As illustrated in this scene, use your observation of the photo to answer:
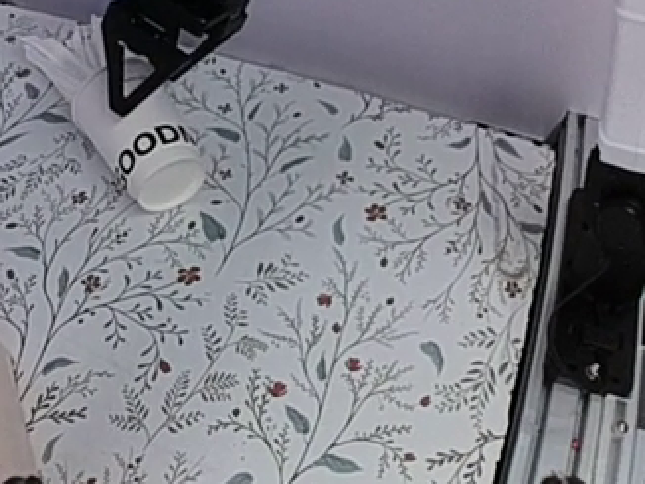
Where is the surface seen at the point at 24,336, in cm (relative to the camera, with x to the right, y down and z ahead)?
(-21.7, 7.3, 46.0)

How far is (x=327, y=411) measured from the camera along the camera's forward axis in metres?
0.45

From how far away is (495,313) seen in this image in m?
0.51

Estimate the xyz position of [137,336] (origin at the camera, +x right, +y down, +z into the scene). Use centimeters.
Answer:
(-13.2, 7.0, 47.0)

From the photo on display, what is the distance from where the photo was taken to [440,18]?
0.64 metres

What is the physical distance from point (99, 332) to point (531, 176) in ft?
1.30

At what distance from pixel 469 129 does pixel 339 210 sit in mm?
170

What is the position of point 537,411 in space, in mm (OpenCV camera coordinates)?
(152, 122, 455)

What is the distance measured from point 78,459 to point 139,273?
155 mm

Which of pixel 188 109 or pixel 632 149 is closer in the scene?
pixel 632 149

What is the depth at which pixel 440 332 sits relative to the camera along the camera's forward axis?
49.2 centimetres

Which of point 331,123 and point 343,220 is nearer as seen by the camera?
point 343,220

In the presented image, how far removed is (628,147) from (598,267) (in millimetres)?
105

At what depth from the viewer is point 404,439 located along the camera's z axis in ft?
1.44

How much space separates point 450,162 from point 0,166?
410 mm

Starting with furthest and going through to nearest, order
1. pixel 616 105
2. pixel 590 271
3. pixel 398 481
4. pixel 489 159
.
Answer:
pixel 489 159 → pixel 590 271 → pixel 398 481 → pixel 616 105

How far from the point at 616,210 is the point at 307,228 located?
0.797 feet

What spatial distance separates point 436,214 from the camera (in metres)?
0.56

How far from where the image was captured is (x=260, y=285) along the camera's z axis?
1.664 feet

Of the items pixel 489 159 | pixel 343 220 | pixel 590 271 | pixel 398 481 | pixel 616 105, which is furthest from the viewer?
pixel 489 159

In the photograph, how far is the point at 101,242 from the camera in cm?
52.0

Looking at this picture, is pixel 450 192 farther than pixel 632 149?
Yes

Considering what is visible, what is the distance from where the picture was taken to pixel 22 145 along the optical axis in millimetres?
580
